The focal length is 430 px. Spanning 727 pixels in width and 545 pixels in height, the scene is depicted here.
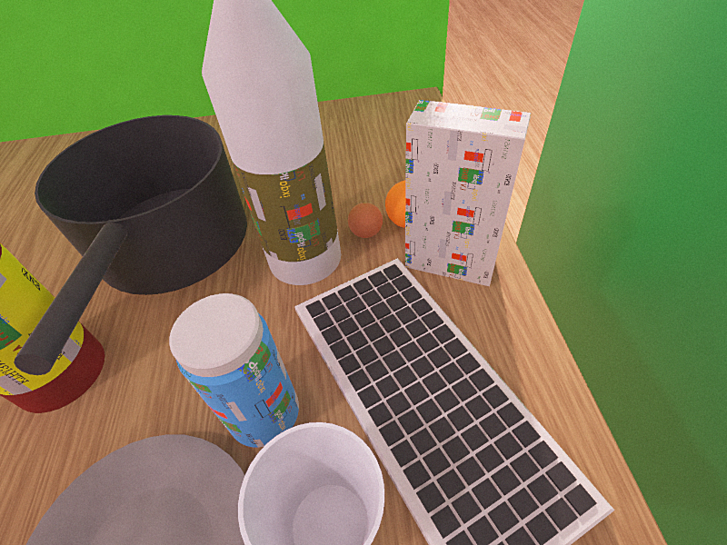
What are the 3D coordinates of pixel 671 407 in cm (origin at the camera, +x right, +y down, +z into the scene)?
(46.0, 20.2, 64.9)

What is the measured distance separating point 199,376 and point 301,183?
19.3cm

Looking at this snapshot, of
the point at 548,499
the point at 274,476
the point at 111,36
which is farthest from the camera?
the point at 111,36

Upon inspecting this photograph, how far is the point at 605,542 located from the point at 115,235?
1.573ft

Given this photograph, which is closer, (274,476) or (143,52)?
(274,476)

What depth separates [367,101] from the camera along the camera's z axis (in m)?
0.76

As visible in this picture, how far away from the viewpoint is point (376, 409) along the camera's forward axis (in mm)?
379

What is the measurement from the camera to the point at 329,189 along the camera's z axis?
442mm

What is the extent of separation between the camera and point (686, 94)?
1.781ft

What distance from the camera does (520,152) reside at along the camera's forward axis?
1.144 ft

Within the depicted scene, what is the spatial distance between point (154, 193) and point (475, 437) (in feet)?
1.74

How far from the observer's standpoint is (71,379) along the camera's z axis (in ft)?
1.34

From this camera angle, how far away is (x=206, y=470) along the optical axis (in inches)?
14.12

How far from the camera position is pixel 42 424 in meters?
0.41

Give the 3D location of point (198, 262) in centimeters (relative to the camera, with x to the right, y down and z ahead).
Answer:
(-18.9, -1.1, 49.6)

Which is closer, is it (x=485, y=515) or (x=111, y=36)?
(x=485, y=515)

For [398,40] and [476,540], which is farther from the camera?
[398,40]

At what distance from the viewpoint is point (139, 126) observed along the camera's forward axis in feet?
1.80

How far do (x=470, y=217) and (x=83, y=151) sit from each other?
1.525 feet

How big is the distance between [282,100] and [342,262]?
222mm

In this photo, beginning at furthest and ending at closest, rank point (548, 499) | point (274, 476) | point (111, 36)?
point (111, 36), point (548, 499), point (274, 476)

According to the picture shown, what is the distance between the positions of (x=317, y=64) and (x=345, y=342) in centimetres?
51.8

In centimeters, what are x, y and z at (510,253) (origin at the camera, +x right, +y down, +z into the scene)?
(17.2, -2.2, 50.9)
